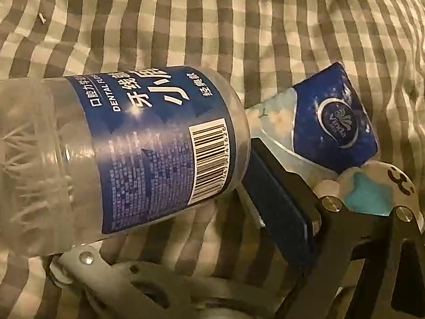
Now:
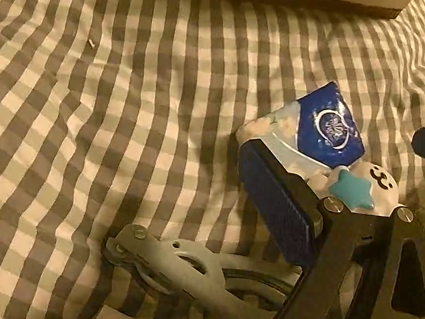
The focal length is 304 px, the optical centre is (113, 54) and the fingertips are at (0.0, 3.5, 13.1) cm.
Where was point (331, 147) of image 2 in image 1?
[336, 145]
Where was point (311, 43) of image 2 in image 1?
[310, 15]
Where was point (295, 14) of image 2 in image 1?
out of view
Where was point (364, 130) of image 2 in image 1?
[374, 122]
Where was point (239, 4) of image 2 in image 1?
out of view
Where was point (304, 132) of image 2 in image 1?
[303, 127]
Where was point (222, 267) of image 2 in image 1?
[192, 295]
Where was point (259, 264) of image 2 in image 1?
[240, 290]
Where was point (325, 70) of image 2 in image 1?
[327, 49]
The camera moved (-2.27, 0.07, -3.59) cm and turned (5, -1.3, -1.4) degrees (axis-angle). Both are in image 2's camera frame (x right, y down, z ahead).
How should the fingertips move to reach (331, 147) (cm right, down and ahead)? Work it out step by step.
Same point in image 1: (336, 145)
Lens distortion: large, but it has little effect on this depth
With the camera's turn undone = (336, 145) rotated by (-5, 1.3, 1.4) degrees = (351, 183)
Parallax in y = 183 - 147 = 36 px
Pixels from centre = 183 - 54 = 129 px
Depth = (focal length * move down - pixels from centre * move ahead) / parallax = (304 * 0.07 - 129 * (-3.59)) / 36 = (21.28 - (-463.11)) / 36 = 484.39 / 36 = 13.5 cm
Right of the camera ~ 12.5 cm
Down from the camera ~ 5.3 cm
From the fingertips = (right, down, depth) - fingertips = (12.5, 5.3, 13.5) - (0.0, 3.5, 13.1) = (12.5, 1.8, 0.4) cm
Would the fingertips close on that exact spot? no
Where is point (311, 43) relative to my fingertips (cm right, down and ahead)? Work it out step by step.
Same point in image 1: (310, 15)
Lens distortion: too large to triangulate
Depth by eye ~ 20.0 cm
Right of the camera ~ 15.4 cm
Down from the camera ~ -0.9 cm
From the fingertips = (right, down, depth) - fingertips = (15.4, -0.9, 20.0) - (0.0, 3.5, 13.1) = (15.4, -4.4, 6.9) cm
Would the fingertips close on that exact spot? no
